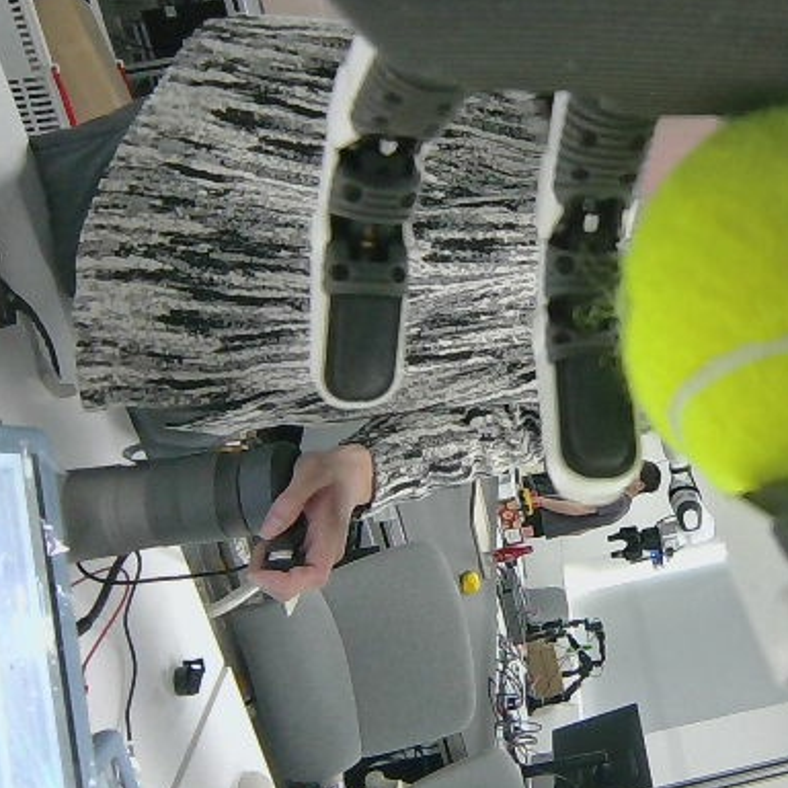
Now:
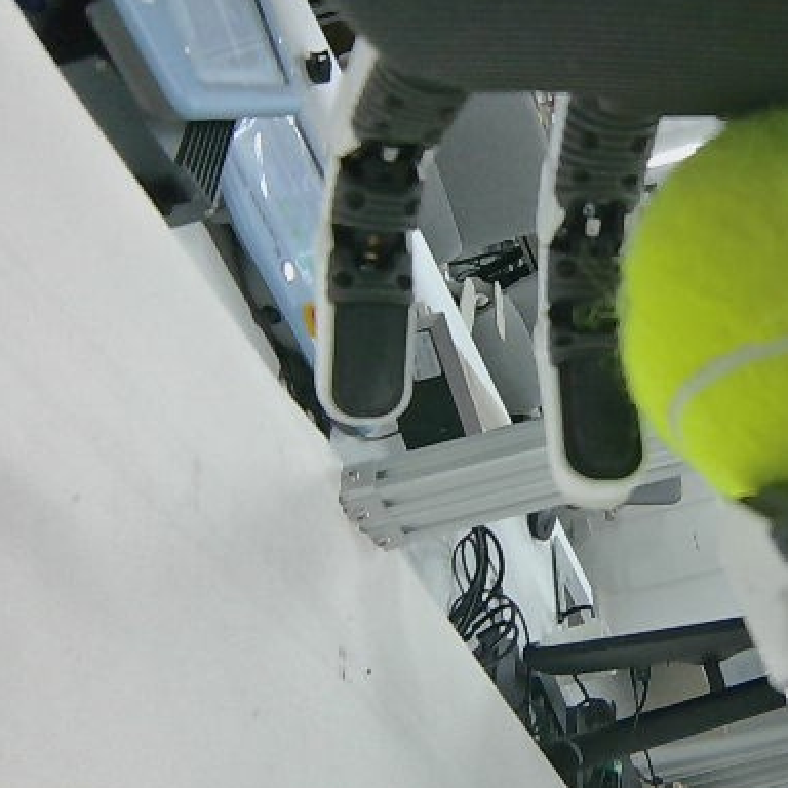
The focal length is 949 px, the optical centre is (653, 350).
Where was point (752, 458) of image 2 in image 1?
moved
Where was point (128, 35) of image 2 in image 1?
out of view
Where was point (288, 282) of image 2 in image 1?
out of view
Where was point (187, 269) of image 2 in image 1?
out of view
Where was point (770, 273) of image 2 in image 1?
moved
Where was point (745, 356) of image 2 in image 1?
moved
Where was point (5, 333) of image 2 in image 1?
out of view
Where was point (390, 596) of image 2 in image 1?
out of view
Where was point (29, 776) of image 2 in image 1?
out of view
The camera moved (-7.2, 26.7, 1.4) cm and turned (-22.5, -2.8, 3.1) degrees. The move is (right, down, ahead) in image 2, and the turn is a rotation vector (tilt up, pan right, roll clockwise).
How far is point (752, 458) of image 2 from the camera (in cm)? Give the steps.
Same point in image 1: it moved, so can't triangulate
Depth ≈ 11.3 cm
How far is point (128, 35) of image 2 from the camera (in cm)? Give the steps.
Same point in image 1: out of view, so can't triangulate
Depth ≈ 55.5 cm
